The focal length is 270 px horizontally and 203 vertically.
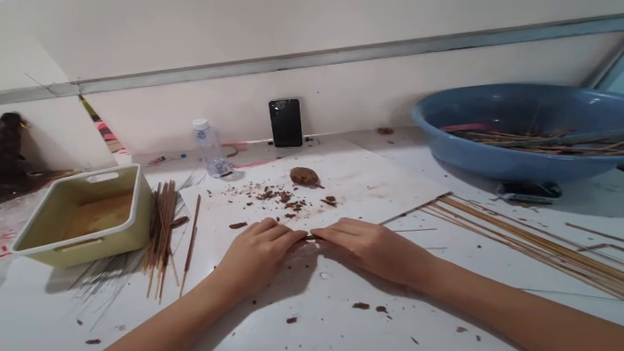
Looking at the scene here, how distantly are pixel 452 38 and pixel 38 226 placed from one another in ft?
3.202

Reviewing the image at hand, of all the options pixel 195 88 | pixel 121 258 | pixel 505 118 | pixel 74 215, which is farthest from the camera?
pixel 505 118

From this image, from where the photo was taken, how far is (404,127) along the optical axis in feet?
2.742

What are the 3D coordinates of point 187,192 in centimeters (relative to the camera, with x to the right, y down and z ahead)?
(-28.4, 5.2, 58.4)

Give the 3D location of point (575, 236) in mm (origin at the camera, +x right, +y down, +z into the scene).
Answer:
(384, 122, 498)

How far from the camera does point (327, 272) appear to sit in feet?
1.358

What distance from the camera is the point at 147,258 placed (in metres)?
0.424

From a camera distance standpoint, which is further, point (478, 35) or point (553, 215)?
point (478, 35)

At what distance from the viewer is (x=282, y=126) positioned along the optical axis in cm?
69.5

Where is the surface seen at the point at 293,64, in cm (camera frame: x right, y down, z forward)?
(-4.2, -31.8, 59.4)

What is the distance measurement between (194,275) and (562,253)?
53.7cm

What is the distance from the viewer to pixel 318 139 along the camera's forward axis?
31.27 inches

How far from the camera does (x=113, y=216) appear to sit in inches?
20.74

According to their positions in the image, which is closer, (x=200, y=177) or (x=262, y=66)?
(x=262, y=66)

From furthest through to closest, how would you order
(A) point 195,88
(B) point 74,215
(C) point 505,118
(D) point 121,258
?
(C) point 505,118 > (A) point 195,88 > (B) point 74,215 > (D) point 121,258

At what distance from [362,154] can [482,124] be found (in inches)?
11.47

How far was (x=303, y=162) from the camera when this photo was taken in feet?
2.223

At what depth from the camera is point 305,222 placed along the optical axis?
0.496 metres

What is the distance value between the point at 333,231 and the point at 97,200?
0.533m

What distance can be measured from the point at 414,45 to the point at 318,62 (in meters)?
0.195

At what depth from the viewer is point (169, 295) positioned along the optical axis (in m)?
0.369

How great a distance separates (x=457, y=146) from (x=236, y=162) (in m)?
0.485
